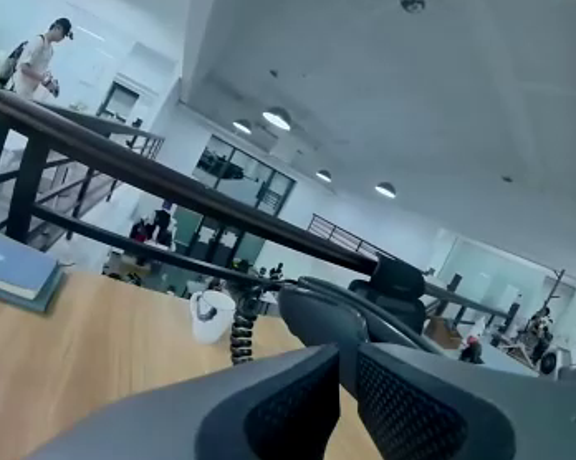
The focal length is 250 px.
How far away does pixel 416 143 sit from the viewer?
4107mm

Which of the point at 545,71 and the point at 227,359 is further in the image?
the point at 545,71

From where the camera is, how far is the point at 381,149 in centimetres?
500.9

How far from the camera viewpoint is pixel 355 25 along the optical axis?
98.23 inches

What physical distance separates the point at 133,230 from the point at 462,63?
7.582m

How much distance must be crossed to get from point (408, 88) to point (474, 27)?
1.384m

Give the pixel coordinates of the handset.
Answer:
(343, 311)

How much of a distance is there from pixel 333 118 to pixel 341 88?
3.285 feet

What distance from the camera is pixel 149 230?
6341mm

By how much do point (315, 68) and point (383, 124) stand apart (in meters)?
1.593

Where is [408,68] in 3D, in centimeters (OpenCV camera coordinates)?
(151.3, -218.0, 270.7)

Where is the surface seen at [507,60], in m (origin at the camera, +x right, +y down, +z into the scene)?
(2.264, -1.878, 1.710)

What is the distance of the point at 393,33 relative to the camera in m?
2.327

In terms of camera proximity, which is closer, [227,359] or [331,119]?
[227,359]

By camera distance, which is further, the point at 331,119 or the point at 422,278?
the point at 331,119

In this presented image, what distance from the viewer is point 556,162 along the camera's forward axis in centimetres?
232.3

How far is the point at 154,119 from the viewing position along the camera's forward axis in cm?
427.8

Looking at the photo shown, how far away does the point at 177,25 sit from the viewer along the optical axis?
11.939ft
